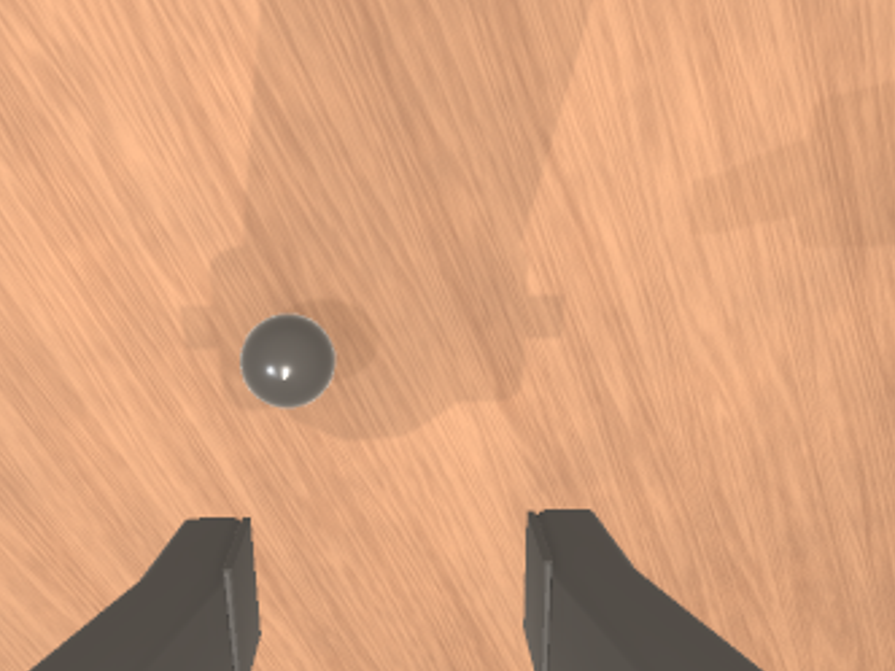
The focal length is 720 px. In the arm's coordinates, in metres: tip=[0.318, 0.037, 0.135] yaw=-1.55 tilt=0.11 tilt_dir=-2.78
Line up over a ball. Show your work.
Ball: pixel (287, 359)
Where the gripper would land: (375, 232)
Gap right in the image ≈ -0.039 m
Gap up in the image ≈ -0.044 m
Image right, in the arm's axes = (cos(yaw), sin(yaw)) = (cos(-1.55), sin(-1.55)) = (0.021, -1.000)
Image up, in the arm's axes = (-sin(yaw), cos(yaw)) = (1.000, 0.021)
Move = gap right * image right + gap up * image up = -0.039 * (0.021, -1.000) + (-0.044) * (1.000, 0.021) = (-0.045, 0.038) m
New position = tip + move = (0.318, 0.037) + (-0.045, 0.038) = (0.273, 0.075) m
Distance to move = sqrt((-0.045)^2 + 0.038^2) = 0.059 m
Lined up before moving (within 0.02 m)? 0.059 >= 0.02, so no
